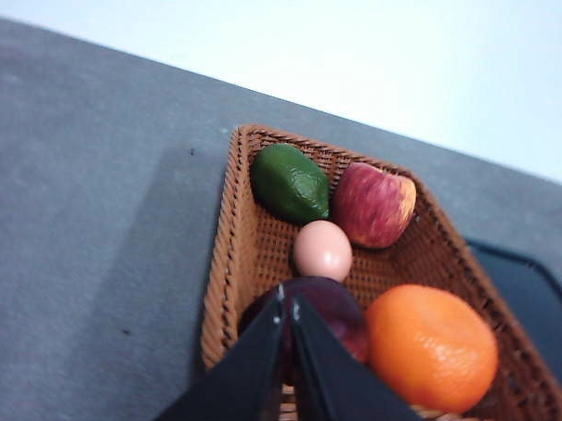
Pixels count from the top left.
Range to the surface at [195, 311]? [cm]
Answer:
Estimated at 27.9 centimetres.
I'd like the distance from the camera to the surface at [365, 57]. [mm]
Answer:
Looks like 689 millimetres.
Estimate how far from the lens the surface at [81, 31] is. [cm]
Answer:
Roughly 64.9 centimetres from the viewpoint.
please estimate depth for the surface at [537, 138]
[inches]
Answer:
It's about 30.9 inches away.
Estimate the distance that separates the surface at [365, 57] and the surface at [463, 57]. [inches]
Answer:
6.5 inches
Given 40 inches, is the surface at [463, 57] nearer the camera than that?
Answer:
Yes
